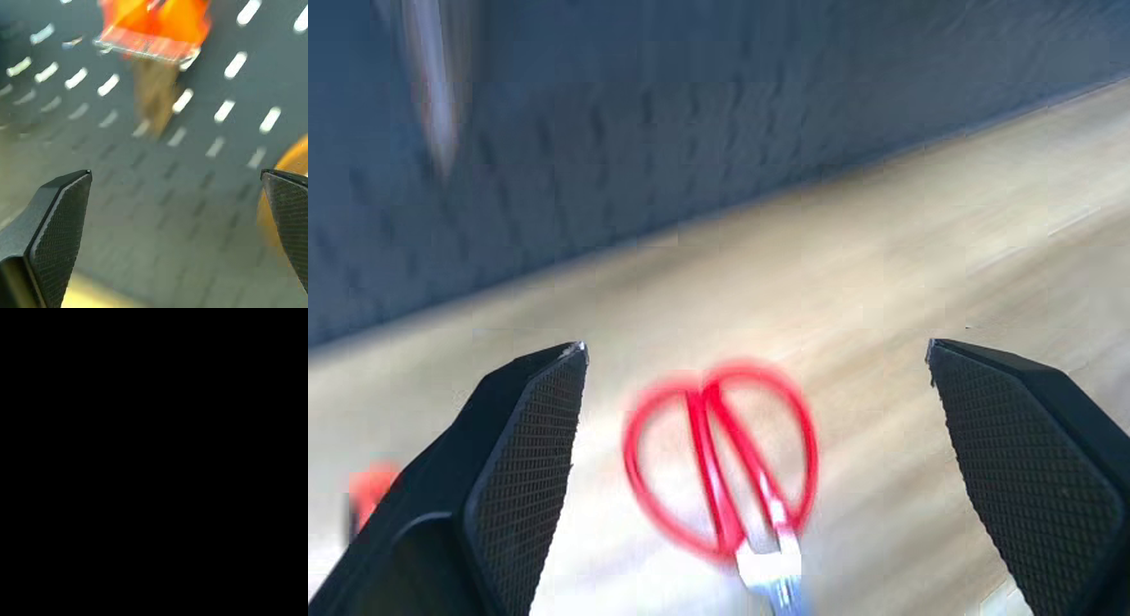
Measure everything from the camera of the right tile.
lens-to-scissors at [720, 467] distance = 22.7 cm.
lens-to-spot at pixel [502, 247] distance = 25.2 cm.
lens-to-spot at pixel [724, 72] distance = 22.9 cm.
lens-to-spot at pixel [519, 118] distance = 20.1 cm.
lens-to-spot at pixel [512, 395] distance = 7.5 cm.
